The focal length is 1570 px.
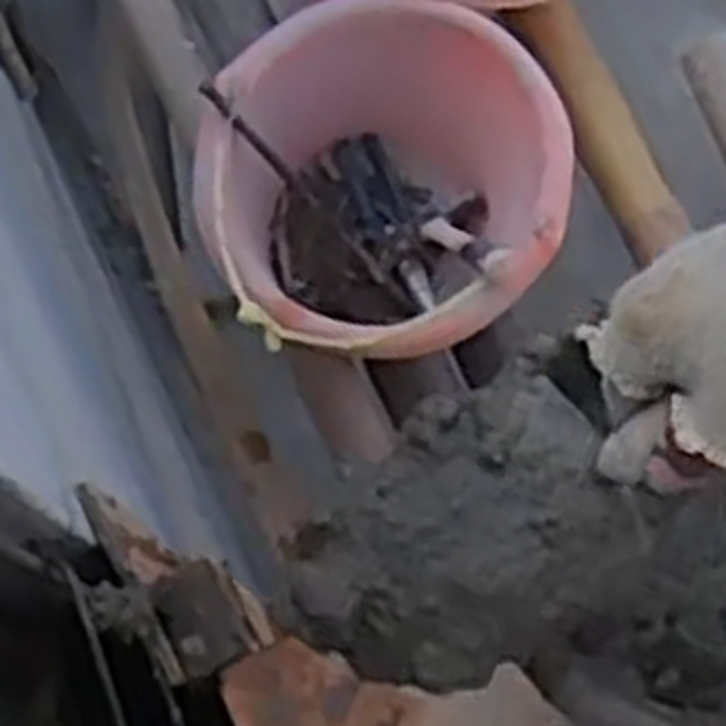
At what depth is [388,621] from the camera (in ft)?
2.187

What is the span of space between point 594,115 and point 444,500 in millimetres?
754

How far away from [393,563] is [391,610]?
19mm

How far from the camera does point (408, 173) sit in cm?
136.0

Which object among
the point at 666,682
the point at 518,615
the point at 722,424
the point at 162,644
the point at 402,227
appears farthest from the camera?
the point at 402,227

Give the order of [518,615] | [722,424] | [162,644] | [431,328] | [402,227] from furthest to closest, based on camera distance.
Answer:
[402,227] → [431,328] → [162,644] → [518,615] → [722,424]

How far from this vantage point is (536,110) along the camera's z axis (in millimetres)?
1201

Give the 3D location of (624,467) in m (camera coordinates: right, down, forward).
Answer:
(0.101, 0.039, 0.614)

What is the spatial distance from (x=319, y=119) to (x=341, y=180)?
56mm

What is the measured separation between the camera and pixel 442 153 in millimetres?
1337

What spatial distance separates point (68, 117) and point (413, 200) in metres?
1.680

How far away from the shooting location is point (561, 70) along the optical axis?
52.50 inches

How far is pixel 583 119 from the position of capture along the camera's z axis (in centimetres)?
135.0

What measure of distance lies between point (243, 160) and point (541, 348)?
0.506m

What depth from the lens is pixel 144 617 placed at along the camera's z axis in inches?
33.67

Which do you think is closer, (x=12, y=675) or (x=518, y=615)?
(x=518, y=615)

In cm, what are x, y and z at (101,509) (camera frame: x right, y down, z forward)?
(-14.6, 8.1, 90.0)

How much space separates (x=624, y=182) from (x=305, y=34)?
317 millimetres

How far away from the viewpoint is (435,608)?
0.656 m

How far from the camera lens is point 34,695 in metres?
0.815

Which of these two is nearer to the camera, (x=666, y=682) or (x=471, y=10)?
(x=666, y=682)

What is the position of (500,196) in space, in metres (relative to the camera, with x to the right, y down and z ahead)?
(0.114, -0.138, 1.296)

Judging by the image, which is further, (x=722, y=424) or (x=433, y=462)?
(x=433, y=462)
